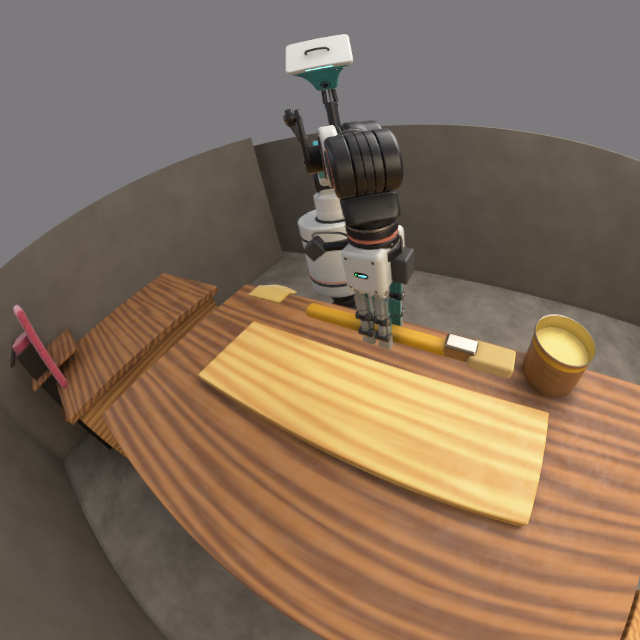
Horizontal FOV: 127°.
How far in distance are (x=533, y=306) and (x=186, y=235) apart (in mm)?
2894

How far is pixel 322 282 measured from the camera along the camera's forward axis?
1.27 metres

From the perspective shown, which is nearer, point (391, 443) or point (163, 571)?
point (391, 443)

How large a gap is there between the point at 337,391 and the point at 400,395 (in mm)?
157

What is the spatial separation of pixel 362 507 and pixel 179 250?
2263mm

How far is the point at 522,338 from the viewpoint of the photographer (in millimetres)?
1665

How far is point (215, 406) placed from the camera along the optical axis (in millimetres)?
768

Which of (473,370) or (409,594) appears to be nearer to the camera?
(409,594)

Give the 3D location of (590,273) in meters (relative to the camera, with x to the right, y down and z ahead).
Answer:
(2.101, -0.361, 1.517)

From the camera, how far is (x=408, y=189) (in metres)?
2.08

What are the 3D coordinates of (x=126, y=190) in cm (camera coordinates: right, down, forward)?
(-139.2, -93.1, 160.1)

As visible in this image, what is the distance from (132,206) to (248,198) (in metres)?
1.18

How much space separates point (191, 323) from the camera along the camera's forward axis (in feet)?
5.08

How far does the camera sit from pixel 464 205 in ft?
6.23

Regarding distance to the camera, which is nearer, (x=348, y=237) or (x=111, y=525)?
(x=348, y=237)

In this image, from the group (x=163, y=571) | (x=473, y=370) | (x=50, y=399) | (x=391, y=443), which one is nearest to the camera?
(x=391, y=443)

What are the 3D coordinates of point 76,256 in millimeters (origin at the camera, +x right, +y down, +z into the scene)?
(-1644, -429, 1424)

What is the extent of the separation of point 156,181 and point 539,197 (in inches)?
111.07

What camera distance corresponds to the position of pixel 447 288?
2.25 meters

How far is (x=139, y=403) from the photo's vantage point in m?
0.82

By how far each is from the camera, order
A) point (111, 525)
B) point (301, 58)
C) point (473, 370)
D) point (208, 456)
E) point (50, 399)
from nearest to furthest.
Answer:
point (208, 456), point (473, 370), point (301, 58), point (111, 525), point (50, 399)

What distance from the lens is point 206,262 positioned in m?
2.39

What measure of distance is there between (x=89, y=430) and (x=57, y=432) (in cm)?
47.3
